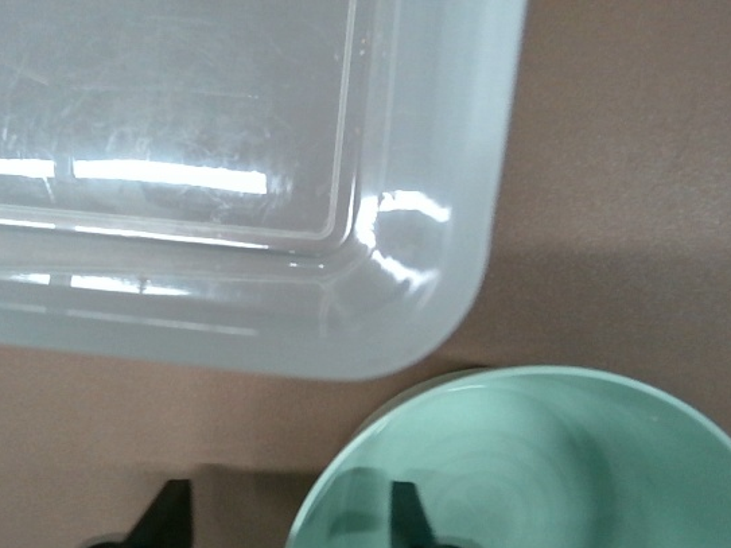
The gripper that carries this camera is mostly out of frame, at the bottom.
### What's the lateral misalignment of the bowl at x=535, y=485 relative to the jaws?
Right: 0.077m

